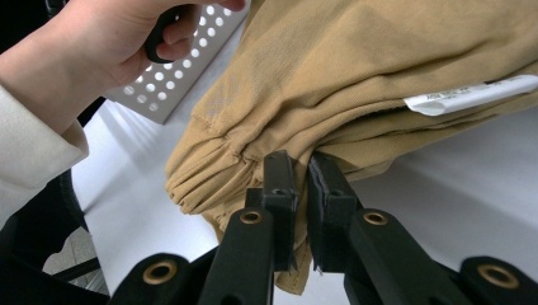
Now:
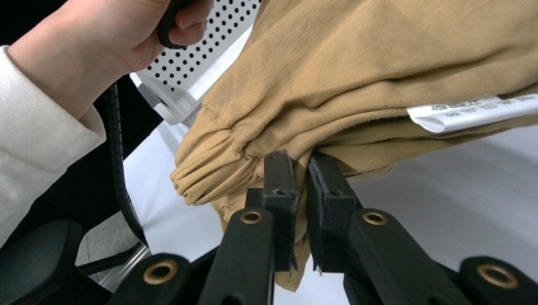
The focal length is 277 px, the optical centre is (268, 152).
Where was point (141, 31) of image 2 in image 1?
moved
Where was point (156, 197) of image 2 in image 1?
[96, 178]
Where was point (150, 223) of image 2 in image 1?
[90, 204]
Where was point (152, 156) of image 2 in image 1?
[93, 139]
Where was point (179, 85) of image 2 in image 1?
hidden
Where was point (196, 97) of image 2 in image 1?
hidden
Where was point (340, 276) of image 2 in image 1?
hidden
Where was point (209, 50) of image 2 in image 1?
hidden
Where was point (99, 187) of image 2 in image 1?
hidden
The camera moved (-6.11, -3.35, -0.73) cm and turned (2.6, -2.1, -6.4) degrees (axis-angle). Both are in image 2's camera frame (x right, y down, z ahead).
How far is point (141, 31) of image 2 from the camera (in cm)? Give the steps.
Match in image 1: it moved, so can't triangulate
Estimated depth ≈ 18.6 cm
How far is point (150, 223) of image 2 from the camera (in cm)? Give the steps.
Match in image 1: (90, 204)
Lens distortion: small
Corrected for the turn = (90, 204) rotated by (-2.6, 2.1, 6.4) degrees = (97, 196)
Parallax in x = 97 - 150 = -53 px
Pixels from centre = 97 - 268 = -171 px
Depth = (focal length × move right - pixels from centre × move ahead) / parallax = (277 × (-6.11) - (-171) × (-0.73)) / (-53) = (-1692.47 - 124.83) / (-53) = -1817.3 / (-53) = 34.3 cm
